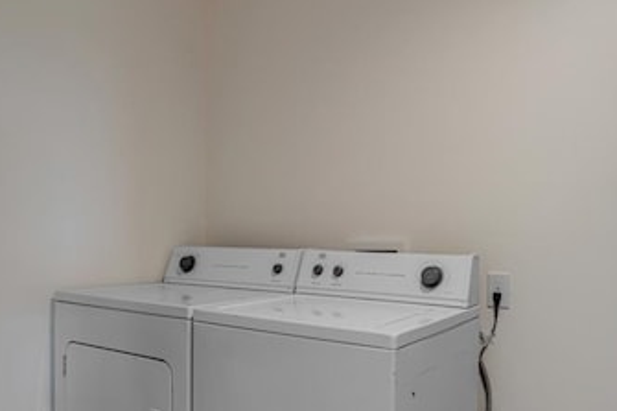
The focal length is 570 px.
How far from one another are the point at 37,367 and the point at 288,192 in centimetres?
117

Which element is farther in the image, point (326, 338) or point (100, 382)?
point (100, 382)

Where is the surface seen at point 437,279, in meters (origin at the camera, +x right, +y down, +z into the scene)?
(0.42, 0.24, 1.84)

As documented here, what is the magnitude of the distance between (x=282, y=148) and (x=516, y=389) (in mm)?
1367

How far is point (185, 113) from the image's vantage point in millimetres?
2713

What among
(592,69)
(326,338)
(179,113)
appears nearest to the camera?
(326,338)

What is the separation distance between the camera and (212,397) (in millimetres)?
1648

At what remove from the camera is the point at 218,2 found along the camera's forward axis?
2809mm

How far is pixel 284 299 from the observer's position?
200 cm

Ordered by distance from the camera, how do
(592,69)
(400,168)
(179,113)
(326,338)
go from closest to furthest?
(326,338)
(592,69)
(400,168)
(179,113)

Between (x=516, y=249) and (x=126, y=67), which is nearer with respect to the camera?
(x=516, y=249)

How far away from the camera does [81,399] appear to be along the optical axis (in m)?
2.02

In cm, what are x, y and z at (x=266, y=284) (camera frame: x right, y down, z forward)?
(-16, 31, 222)

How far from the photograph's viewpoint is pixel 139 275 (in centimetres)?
247

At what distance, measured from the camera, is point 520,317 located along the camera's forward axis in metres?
1.90

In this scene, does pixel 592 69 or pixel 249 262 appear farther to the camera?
pixel 249 262

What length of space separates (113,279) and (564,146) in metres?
1.77

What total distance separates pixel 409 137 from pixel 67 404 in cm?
158

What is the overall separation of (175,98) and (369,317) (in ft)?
5.07

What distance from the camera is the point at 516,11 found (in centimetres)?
195

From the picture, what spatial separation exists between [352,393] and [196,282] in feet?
3.98

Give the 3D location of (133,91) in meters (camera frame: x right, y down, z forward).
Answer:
(-0.73, -0.47, 2.46)

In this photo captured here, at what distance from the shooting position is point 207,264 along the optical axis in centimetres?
245
